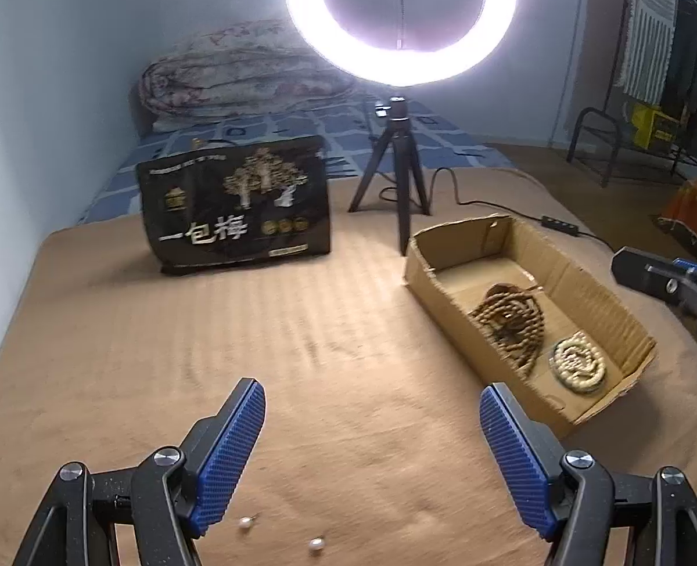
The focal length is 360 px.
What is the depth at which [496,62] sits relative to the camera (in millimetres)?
1538

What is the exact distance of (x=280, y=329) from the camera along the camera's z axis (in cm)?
36.7

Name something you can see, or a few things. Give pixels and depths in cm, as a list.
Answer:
- box (609,298): 31.7 cm
- tan blanket (194,368): 32.4 cm

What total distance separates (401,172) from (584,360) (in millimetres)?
316

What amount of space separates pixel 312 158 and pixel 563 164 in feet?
6.212

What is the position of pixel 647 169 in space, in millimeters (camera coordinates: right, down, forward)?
(2201, -876, 1869)

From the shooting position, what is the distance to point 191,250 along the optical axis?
16.43 inches

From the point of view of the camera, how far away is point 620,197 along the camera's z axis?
1454 millimetres

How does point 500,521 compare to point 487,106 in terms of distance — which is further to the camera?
point 487,106

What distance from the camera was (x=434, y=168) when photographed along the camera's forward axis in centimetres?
71.8

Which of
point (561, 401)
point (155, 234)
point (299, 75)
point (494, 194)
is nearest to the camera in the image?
point (561, 401)

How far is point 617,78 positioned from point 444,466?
2.099 m

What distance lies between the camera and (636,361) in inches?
11.13

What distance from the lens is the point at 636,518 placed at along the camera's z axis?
0.050 meters

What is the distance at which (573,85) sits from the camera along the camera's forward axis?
1.652 metres

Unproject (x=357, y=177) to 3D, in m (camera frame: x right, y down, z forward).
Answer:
(0.016, -0.199, 0.655)

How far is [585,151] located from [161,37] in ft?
8.203

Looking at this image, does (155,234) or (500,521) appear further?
(155,234)
